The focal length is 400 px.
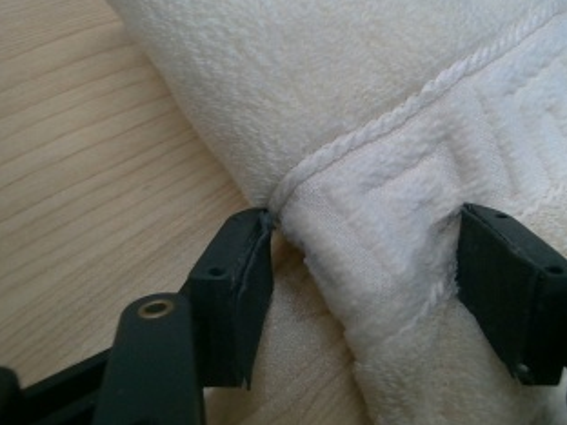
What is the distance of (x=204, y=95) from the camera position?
0.098 metres

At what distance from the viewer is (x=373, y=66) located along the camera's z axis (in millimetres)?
101

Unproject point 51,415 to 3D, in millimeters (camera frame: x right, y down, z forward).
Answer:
(-35, 31, 64)

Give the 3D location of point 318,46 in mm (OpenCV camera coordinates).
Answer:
(9, -43, 101)

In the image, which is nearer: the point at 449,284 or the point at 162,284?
the point at 449,284

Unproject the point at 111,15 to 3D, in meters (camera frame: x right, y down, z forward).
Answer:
(-0.066, -0.076, 0.160)

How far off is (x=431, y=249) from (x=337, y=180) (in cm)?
2.8

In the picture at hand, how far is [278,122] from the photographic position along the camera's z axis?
9.5 centimetres

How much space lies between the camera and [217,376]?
72 mm

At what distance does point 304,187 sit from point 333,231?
1.2cm

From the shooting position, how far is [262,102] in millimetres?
96

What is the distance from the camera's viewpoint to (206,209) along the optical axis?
0.123 m

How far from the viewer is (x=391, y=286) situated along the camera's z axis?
8.4 cm

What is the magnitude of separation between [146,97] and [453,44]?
0.102 meters

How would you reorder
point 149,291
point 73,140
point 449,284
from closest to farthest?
point 449,284 → point 149,291 → point 73,140

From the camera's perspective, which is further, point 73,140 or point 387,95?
point 73,140

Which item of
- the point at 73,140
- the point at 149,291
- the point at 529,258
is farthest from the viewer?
the point at 73,140

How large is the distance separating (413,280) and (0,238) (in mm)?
111

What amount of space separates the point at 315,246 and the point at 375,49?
5.6cm

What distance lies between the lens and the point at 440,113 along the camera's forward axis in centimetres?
10.0

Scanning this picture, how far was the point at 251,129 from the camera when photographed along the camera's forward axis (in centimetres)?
9.5

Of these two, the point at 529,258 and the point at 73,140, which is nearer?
the point at 529,258

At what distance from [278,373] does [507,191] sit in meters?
0.076
